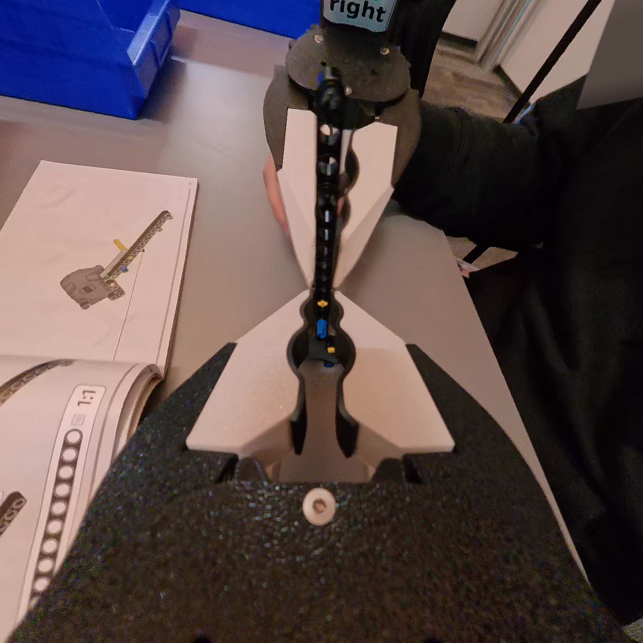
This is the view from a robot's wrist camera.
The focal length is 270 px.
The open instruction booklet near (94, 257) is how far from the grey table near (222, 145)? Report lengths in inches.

about 7 inches

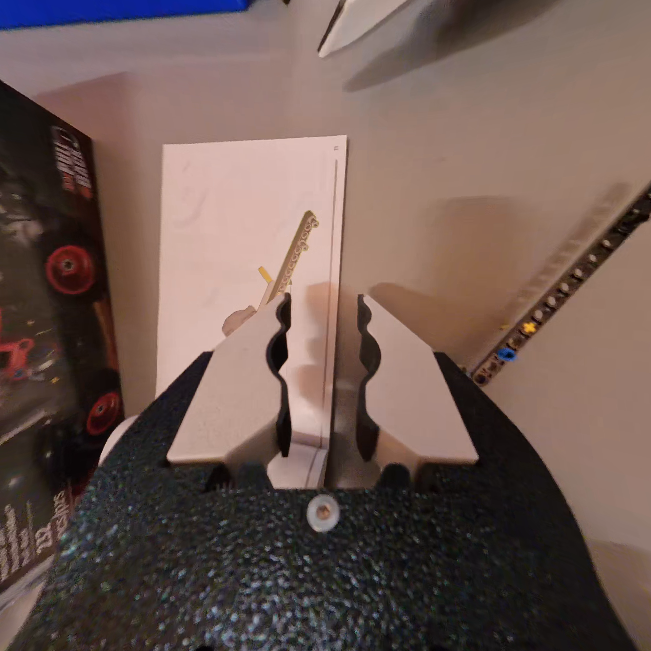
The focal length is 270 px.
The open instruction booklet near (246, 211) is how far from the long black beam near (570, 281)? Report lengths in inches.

about 7 inches

